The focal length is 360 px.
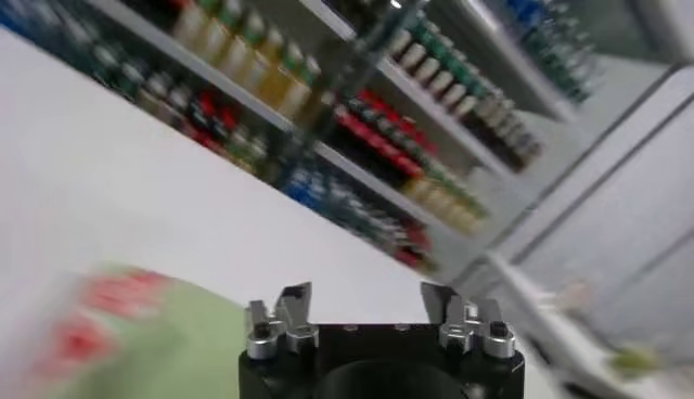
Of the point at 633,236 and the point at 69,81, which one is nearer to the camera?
the point at 69,81

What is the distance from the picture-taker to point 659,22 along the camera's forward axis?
4.132 ft

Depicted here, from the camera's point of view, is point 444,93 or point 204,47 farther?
point 444,93

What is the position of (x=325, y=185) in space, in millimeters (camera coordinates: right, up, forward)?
(-101, 70, 1476)

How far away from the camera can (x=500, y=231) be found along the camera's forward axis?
158.6 cm

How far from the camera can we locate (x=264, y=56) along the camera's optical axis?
1.13m

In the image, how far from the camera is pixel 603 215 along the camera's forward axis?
2253 mm

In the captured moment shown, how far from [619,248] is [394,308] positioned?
253.0cm

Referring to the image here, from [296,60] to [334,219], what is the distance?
2.047 ft

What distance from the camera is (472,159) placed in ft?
6.16

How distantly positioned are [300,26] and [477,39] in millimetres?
721

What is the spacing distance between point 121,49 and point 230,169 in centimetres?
94.7

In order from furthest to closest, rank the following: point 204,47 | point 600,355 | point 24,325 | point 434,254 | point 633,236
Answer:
point 633,236, point 434,254, point 600,355, point 204,47, point 24,325

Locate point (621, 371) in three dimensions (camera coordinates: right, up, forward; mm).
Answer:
(944, -584, 1225)

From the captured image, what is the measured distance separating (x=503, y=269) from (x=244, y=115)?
1185 mm

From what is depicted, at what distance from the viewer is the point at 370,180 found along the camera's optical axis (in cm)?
138.1

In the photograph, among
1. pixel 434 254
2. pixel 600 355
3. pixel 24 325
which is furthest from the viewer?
pixel 434 254

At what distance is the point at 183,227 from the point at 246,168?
93.4 centimetres

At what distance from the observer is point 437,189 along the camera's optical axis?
150.3 centimetres

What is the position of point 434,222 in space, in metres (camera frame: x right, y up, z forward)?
(0.364, -0.086, 1.547)

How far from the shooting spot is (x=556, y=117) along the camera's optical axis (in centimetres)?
156.1

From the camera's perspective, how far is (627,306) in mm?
2560
